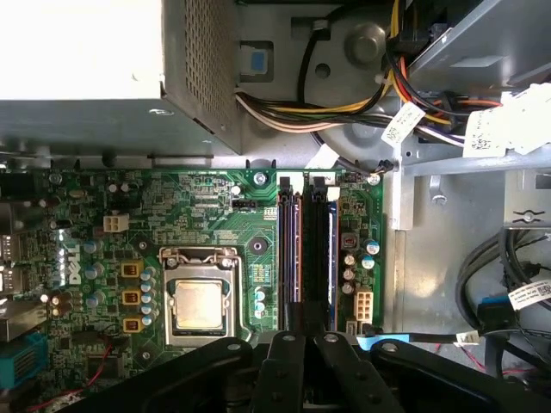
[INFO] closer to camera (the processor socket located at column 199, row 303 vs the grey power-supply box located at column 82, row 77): grey power-supply box
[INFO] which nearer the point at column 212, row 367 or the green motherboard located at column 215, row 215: point at column 212, row 367
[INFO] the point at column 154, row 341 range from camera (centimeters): 22.5
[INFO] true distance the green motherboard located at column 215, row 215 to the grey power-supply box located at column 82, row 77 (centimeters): 14.9
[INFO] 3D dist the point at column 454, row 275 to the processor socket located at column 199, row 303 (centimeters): 17.7
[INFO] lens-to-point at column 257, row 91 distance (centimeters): 22.2
